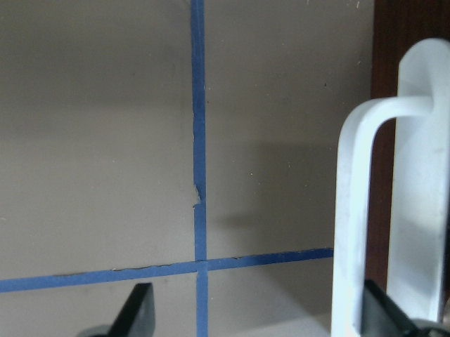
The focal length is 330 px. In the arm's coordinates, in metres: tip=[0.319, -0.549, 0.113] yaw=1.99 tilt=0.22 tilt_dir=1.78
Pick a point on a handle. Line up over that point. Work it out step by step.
Handle: pixel (351, 211)
Going straight down, the gripper lands at: (211, 220)
Gap right in the picture ~ 0.044 m
Gap up in the picture ~ 0.038 m
Picture right, in the arm's axes = (cos(yaw), sin(yaw)) = (cos(1.99), sin(1.99)) = (-0.407, 0.913)
Picture up, in the arm's axes = (-sin(yaw), cos(yaw)) = (-0.913, -0.407)
Move = gap right * picture right + gap up * picture up = 0.044 * (-0.407, 0.913) + 0.038 * (-0.913, -0.407) = (-0.053, 0.025) m
New position = tip + move = (0.319, -0.549) + (-0.053, 0.025) = (0.266, -0.524) m
Distance to move = sqrt((-0.053)**2 + 0.025**2) = 0.059 m
Lined up to begin with (within 0.02 m)? 0.059 >= 0.02, so no
